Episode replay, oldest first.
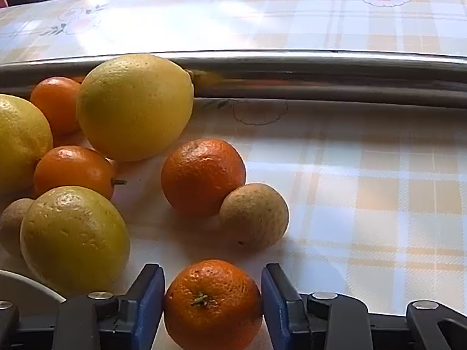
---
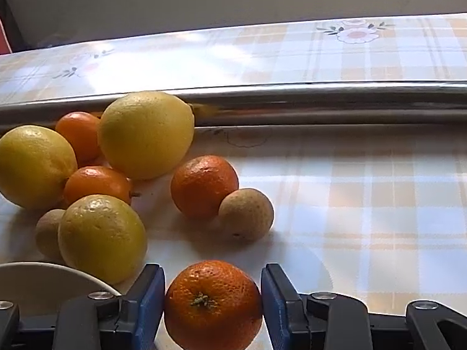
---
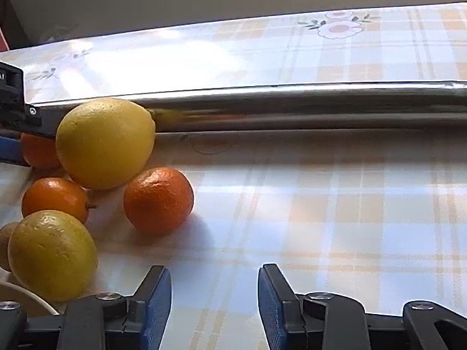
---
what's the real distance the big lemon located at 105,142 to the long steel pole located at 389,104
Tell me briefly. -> Approximately 0.166 m.
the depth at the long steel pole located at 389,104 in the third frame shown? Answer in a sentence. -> Its depth is about 0.252 m.
